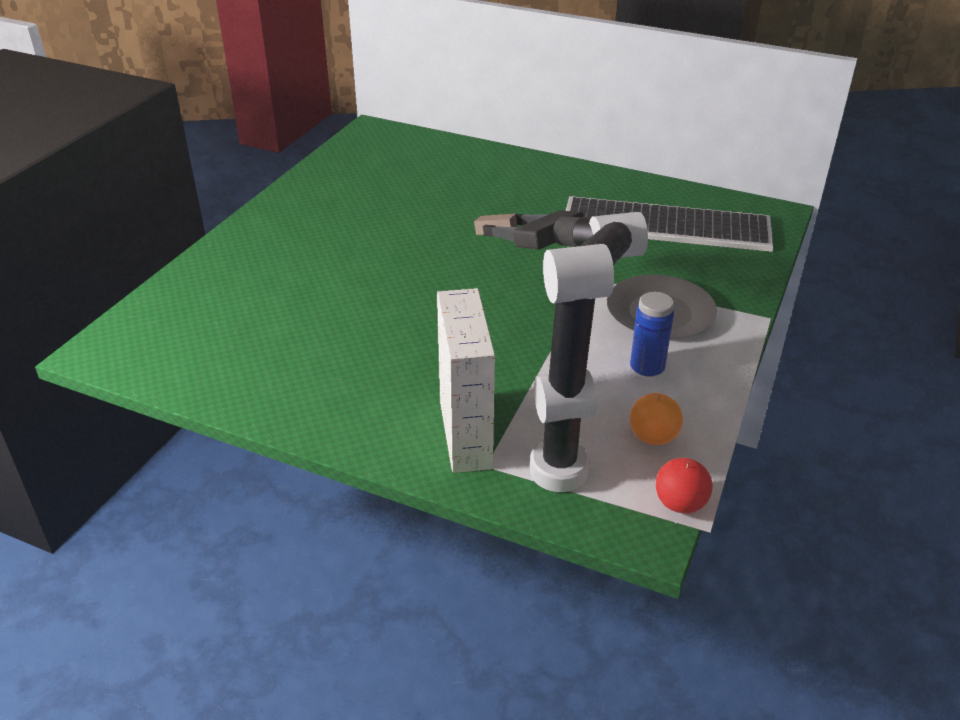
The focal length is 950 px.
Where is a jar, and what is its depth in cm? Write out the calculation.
Location: (652, 334)
Opposite edges: (645, 375), (658, 292)
Size in pixels = √((658 − 645)² + (375 − 292)²) = 84 px
True size ≈ 14.7 cm
Distance from the camera = focal length × true size / size in pixels = 950 × 14.7 / 84 = 166.2 cm
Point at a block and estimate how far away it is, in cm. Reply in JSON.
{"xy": [495, 221], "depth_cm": 166.2}
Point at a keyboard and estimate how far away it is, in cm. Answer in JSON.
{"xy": [688, 223], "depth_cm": 201.6}
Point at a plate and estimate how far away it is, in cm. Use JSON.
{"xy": [684, 294], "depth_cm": 182.4}
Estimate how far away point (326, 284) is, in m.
1.862
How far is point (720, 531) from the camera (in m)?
2.342
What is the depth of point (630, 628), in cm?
212.0
